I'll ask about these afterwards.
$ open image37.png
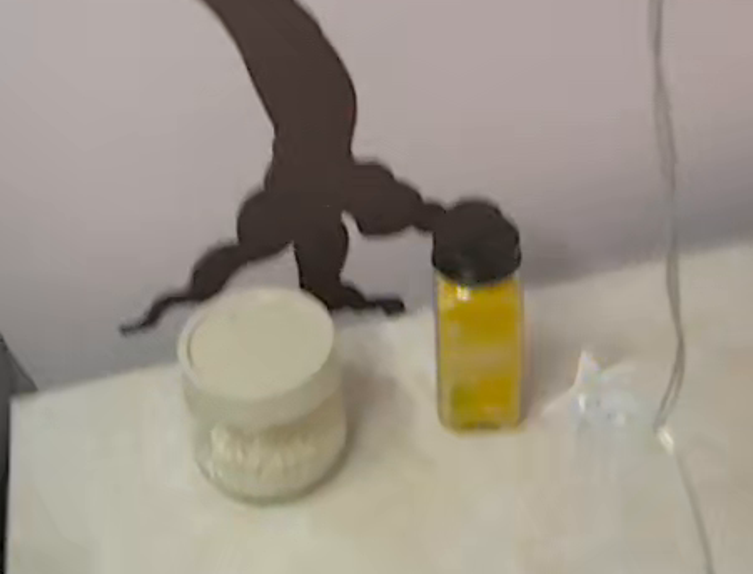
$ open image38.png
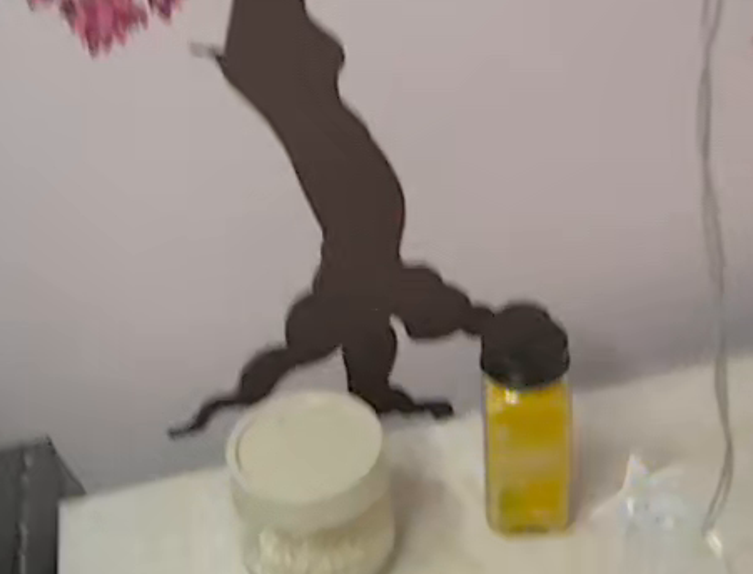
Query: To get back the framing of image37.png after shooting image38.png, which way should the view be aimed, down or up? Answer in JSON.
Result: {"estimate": "down"}
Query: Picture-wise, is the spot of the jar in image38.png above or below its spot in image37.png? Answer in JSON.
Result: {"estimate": "below"}
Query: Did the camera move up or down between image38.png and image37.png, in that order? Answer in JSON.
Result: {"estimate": "down"}
